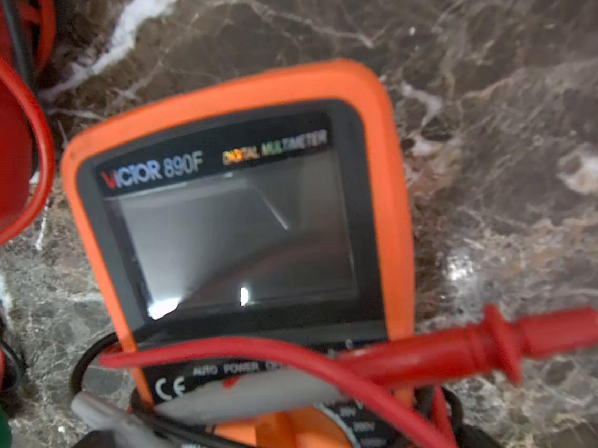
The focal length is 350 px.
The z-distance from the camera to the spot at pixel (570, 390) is 5 in.
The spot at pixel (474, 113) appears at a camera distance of 4 in.
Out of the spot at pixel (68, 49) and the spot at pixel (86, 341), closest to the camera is the spot at pixel (68, 49).
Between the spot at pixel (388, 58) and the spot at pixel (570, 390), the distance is 5 in.
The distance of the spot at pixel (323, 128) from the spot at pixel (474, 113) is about 2 in.
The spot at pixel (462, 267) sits 5 in from the camera.
